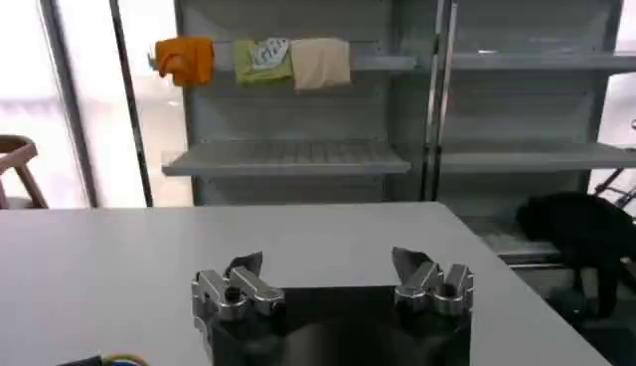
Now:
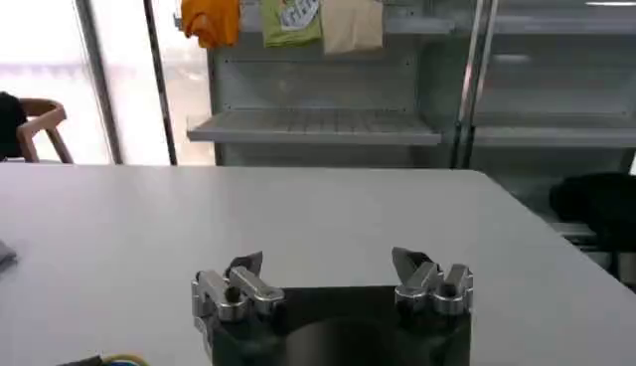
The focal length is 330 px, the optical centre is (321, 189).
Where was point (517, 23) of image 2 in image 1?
[472, 60]
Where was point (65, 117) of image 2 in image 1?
[35, 154]
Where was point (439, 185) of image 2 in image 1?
[403, 217]
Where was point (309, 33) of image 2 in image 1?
[280, 71]
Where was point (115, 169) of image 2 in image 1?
[87, 212]
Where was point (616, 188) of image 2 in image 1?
[575, 208]
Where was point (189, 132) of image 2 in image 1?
[164, 168]
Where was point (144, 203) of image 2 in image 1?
[115, 247]
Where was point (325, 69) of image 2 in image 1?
[298, 102]
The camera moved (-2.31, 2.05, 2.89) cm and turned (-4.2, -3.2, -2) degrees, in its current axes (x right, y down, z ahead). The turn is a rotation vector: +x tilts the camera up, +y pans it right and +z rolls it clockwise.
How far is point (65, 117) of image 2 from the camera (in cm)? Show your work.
Same point in image 1: (35, 154)
Lens distortion: small
With the camera's turn undone = (35, 154) rotated by (4.2, 3.2, 2) degrees = (65, 122)
Shift in y = 122 − 117 = 5 px, too small to triangulate
Depth ≈ 156.0 cm
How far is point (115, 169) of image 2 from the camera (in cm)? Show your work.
Same point in image 1: (87, 212)
Lens distortion: small
With the camera's turn undone = (87, 212) rotated by (4.2, 3.2, 2) degrees = (114, 180)
Shift in y = 180 − 169 = 11 px
Pixels from centre = 180 − 189 = -9 px
Depth = (focal length × move down − pixels from centre × move ahead) / shift = (330 × 2.05 − (-9) × 2.89) / 11 = (676.5 − (-26.01)) / 11 = 702.51 / 11 = 63.9 cm
